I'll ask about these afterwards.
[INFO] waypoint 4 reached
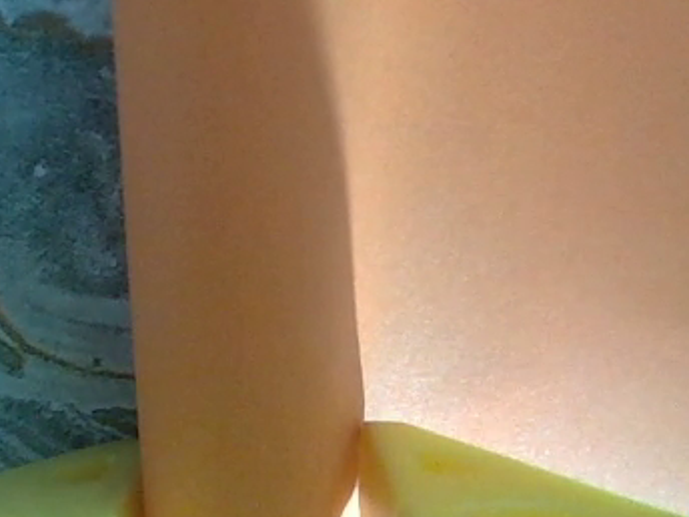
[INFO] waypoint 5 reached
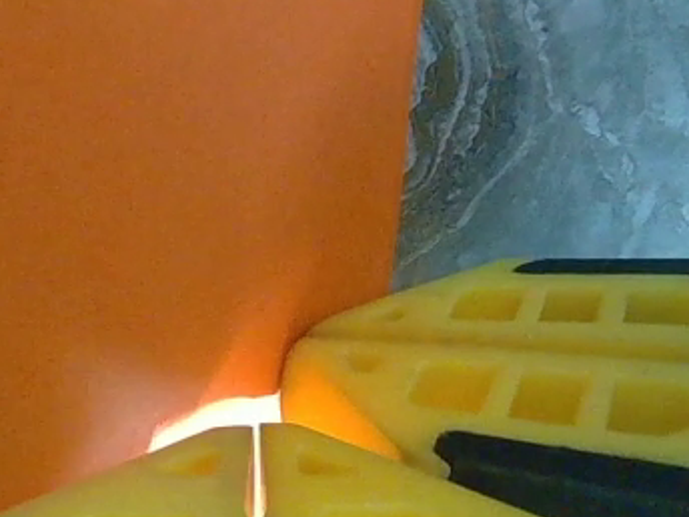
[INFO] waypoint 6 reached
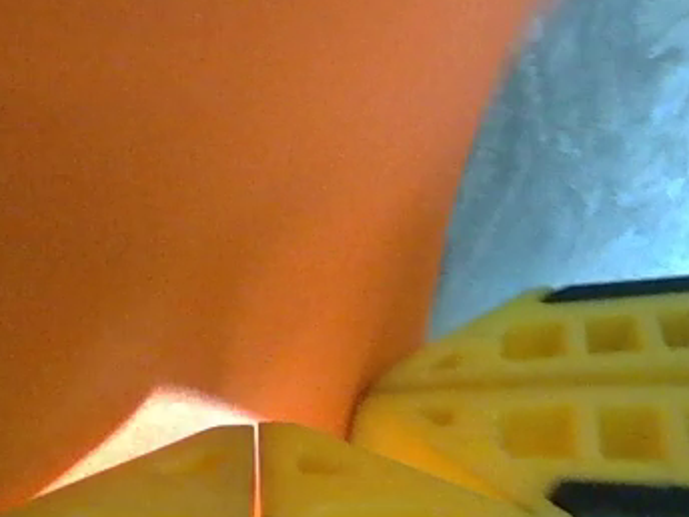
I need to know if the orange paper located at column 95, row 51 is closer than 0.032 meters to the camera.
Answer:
No.
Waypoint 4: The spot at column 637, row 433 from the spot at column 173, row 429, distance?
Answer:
0.071 meters.
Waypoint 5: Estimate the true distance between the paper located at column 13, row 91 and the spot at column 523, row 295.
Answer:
0.077 meters.
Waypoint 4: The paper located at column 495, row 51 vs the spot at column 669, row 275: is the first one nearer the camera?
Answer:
Yes.
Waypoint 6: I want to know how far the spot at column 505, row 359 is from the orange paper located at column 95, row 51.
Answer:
0.087 meters.
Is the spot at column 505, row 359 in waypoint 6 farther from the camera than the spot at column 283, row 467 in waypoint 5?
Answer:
Yes.
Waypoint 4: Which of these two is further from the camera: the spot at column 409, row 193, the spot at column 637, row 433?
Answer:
The spot at column 637, row 433.
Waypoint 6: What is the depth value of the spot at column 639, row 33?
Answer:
0.159 meters.
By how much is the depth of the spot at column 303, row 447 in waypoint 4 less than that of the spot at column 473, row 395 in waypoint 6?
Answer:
0.038 meters.
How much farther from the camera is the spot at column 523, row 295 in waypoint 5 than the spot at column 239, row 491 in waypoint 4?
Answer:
0.037 meters.
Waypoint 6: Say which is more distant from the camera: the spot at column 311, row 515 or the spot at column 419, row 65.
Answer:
The spot at column 419, row 65.
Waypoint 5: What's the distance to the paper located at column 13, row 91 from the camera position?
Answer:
0.077 meters.
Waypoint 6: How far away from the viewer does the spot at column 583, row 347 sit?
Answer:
0.128 meters.
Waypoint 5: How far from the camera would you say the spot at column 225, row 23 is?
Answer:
0.088 meters.
